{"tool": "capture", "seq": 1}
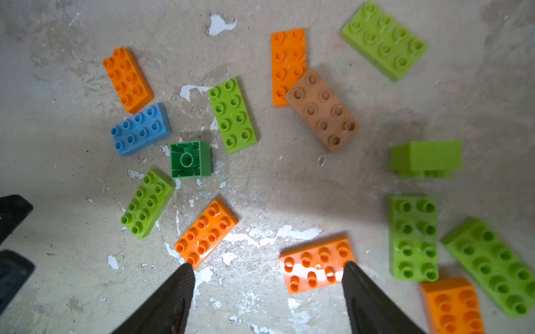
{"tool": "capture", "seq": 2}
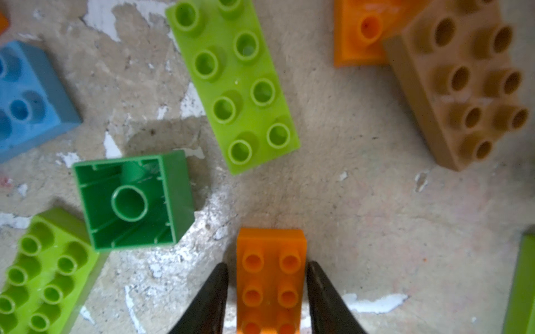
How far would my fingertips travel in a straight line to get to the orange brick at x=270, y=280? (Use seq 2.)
0.4 inches away.
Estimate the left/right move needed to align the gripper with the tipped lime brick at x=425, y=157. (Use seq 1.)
It comes to 4.4 inches right.
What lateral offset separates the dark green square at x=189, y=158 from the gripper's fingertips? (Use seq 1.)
Maybe 3.0 inches left.
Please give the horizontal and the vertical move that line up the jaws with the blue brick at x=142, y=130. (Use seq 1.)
Roughly 5.2 inches left and 1.2 inches up.
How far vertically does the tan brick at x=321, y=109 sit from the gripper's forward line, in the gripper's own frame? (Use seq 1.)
Around 2.2 inches up, I think.
